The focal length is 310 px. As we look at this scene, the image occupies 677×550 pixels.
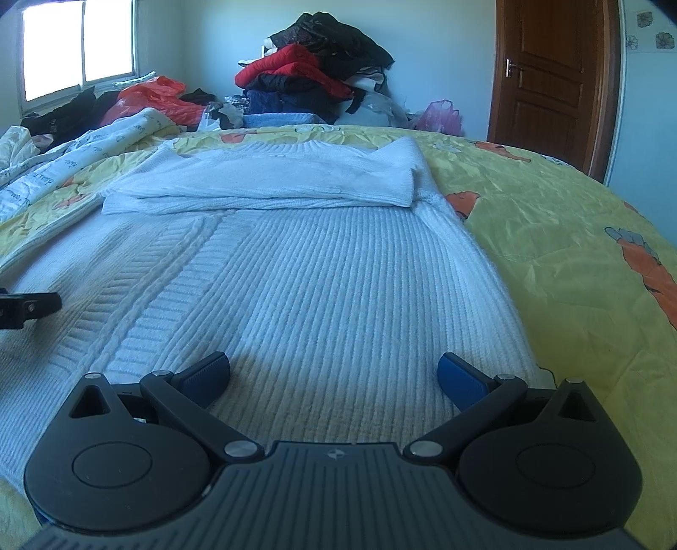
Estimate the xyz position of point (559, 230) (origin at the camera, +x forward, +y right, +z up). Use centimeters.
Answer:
(26.9, 23.7, 5.9)

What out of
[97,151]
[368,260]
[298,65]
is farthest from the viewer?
[298,65]

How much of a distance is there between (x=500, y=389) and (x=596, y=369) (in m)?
0.119

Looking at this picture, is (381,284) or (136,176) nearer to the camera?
(381,284)

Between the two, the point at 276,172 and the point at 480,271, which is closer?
the point at 480,271

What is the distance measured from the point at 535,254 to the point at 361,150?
291 millimetres

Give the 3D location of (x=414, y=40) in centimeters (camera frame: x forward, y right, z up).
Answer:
(169.6, 55.9, 174.1)

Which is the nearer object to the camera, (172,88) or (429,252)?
(429,252)

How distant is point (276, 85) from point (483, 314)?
1.736 metres

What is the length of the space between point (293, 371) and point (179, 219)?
21.4 centimetres

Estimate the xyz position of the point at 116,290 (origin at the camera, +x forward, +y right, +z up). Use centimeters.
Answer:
(18.3, -15.3, -0.3)

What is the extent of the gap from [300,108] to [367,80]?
51.5 centimetres

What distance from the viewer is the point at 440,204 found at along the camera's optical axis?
0.268 meters

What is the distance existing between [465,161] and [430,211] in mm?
272

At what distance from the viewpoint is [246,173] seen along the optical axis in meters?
0.328

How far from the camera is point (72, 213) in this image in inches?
10.89

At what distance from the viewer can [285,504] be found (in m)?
0.042

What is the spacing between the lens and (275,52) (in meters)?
1.424

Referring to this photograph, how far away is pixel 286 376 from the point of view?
13.7 cm

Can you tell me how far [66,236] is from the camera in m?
0.261

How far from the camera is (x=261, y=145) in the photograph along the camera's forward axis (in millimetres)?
493

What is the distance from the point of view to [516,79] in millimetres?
1606

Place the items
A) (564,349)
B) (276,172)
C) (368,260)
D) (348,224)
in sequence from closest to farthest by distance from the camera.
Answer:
1. (564,349)
2. (368,260)
3. (348,224)
4. (276,172)
